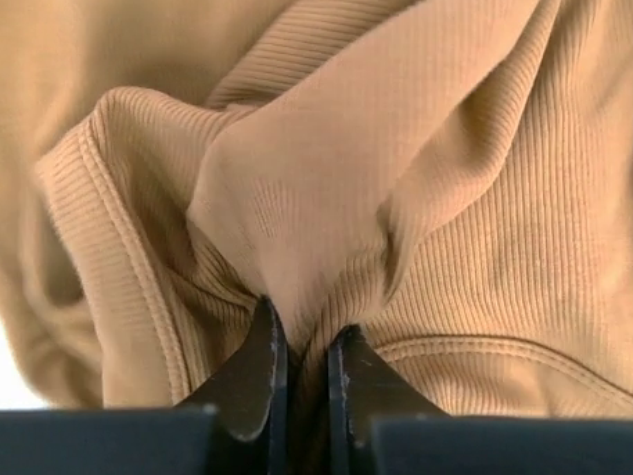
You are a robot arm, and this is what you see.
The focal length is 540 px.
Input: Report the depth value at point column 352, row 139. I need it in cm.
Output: ~11.9 cm
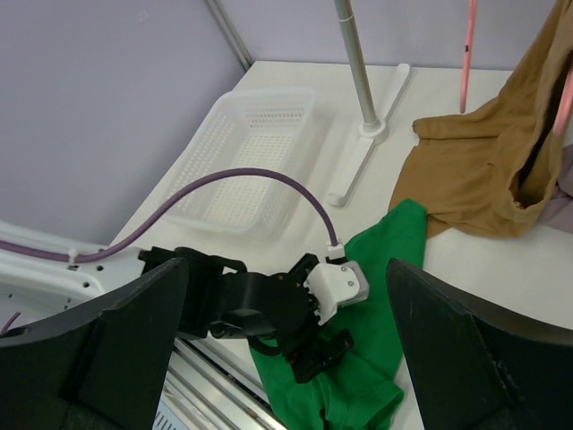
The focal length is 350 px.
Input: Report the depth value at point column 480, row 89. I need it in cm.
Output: ~67.3 cm
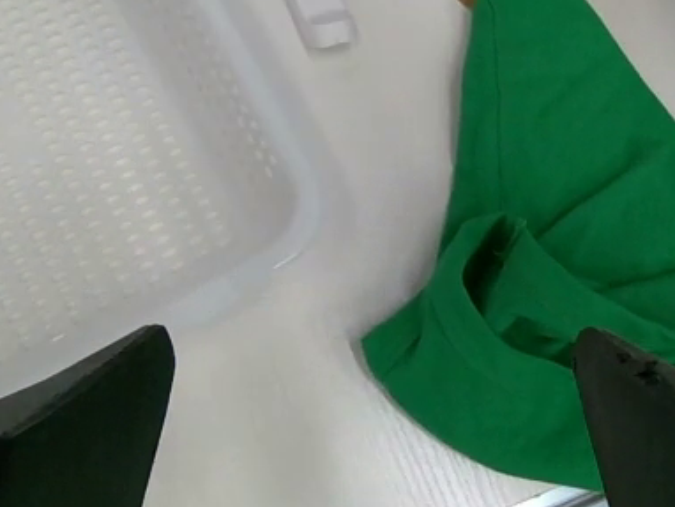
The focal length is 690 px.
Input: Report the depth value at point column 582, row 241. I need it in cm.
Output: ~41.1 cm
